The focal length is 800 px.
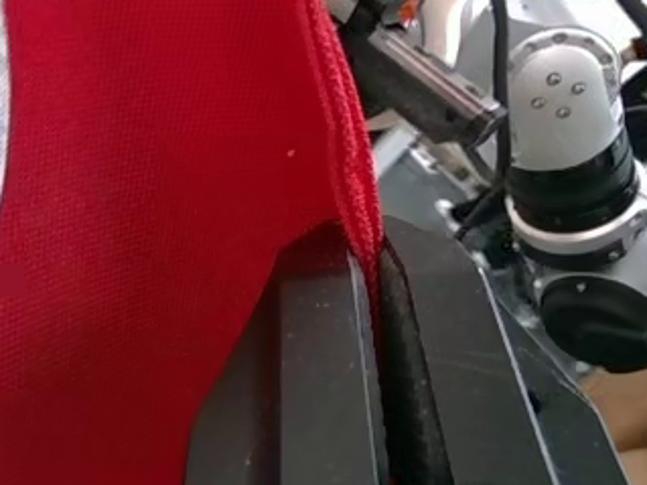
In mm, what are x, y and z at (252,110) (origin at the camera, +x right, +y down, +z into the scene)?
(-9, -17, 102)

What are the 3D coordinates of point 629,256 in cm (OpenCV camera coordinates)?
(14.6, 0.6, 38.7)

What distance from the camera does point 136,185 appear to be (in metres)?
0.11

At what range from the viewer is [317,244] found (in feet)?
0.28

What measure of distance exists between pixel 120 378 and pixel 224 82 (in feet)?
0.15

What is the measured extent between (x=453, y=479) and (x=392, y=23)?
0.563 ft

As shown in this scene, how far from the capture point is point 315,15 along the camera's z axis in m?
0.10

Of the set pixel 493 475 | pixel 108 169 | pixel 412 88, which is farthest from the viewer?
pixel 412 88

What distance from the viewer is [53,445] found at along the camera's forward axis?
11.4cm

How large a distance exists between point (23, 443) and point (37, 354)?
1.3cm

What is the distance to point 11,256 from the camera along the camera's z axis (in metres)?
0.11

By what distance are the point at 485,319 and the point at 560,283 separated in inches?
13.65

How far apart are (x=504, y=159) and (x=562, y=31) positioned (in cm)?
5.9

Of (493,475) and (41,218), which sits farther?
(41,218)

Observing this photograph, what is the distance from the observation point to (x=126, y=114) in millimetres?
106

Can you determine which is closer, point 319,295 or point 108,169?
point 319,295

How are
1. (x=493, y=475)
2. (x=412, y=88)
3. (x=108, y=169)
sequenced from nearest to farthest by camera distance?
(x=493, y=475), (x=108, y=169), (x=412, y=88)

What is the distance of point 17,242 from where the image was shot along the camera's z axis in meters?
0.11

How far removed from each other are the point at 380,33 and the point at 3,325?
137 mm

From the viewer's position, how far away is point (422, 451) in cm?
6.6

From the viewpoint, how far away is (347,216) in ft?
0.31

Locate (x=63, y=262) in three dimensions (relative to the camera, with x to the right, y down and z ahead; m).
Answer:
(-0.036, 0.003, 0.110)
